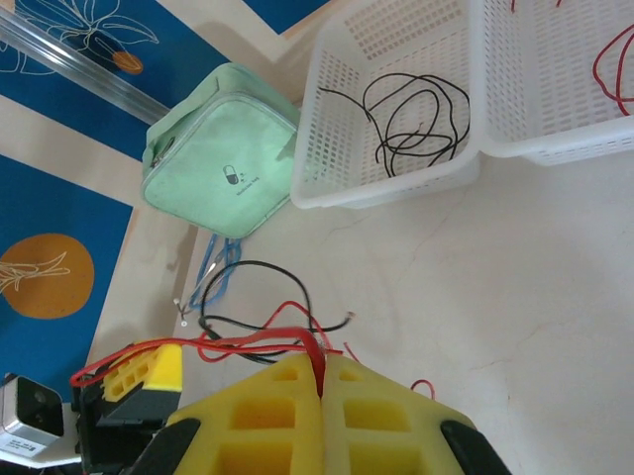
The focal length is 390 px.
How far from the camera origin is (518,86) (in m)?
0.445

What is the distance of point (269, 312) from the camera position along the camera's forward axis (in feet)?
2.120

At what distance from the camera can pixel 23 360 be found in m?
0.677

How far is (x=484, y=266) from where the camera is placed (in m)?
0.437

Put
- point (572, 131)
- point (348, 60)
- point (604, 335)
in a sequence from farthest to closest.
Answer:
point (348, 60) > point (604, 335) > point (572, 131)

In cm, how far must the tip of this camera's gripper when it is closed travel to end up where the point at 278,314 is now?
54.7

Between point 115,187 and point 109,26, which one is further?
point 115,187

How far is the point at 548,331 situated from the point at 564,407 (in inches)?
2.68

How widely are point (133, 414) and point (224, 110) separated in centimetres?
38.7

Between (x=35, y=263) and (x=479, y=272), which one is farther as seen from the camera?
(x=35, y=263)

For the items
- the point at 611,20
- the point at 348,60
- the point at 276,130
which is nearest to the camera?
the point at 611,20

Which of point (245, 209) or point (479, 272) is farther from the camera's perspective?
point (245, 209)

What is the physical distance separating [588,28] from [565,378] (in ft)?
1.275

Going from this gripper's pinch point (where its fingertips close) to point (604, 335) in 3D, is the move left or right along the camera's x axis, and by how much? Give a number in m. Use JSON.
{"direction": "right", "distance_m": 0.258}

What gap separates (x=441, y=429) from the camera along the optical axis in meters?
0.061

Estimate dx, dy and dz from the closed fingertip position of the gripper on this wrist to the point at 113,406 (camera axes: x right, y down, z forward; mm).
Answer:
(-154, 94, 199)

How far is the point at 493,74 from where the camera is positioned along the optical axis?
0.410 m

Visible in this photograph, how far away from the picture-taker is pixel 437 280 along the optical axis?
0.469 m

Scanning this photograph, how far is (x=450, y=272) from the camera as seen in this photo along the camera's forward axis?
46.2 cm

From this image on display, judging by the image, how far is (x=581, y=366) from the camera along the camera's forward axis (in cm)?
34.9

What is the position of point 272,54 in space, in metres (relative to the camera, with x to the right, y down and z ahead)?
(-0.079, -0.345, 0.731)

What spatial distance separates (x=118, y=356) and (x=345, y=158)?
0.418 metres

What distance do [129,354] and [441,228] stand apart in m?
0.372

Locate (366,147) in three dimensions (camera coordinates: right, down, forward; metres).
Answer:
(0.081, -0.142, 0.615)

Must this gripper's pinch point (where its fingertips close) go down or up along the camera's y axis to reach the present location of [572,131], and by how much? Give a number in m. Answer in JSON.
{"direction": "up", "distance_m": 0.122}

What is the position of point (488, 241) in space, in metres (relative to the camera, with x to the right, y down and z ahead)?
(0.199, 0.005, 0.444)

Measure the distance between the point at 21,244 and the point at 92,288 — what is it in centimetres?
14.7
